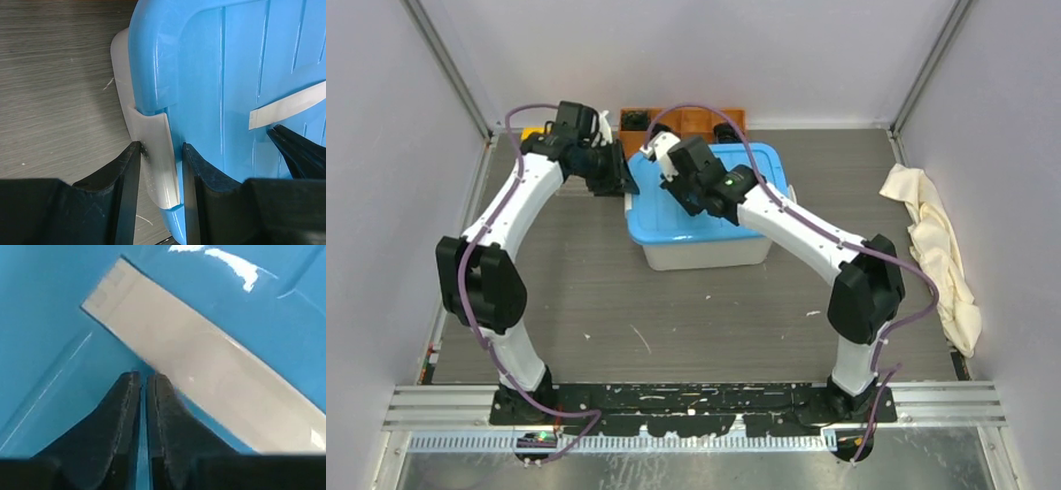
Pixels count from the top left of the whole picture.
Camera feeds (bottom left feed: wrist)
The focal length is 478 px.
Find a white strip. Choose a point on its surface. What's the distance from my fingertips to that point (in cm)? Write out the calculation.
Where the fingertips would meet: pixel (141, 384), depth: about 14.9 cm
White strip: pixel (217, 363), depth: about 14.7 cm
Ahead = object depth - fingertip depth = 14.7 - 14.9 = -0.2 cm
Right of the fingertips: about 2.3 cm
Down from the fingertips: about -0.7 cm
Straight-line distance = sqrt(ahead^2 + right^2 + down^2) = sqrt((-0.2)^2 + 2.3^2 + (-0.7)^2) = 2.4 cm
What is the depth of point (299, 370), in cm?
15.3
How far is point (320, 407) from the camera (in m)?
0.15
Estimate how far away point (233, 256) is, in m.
0.14
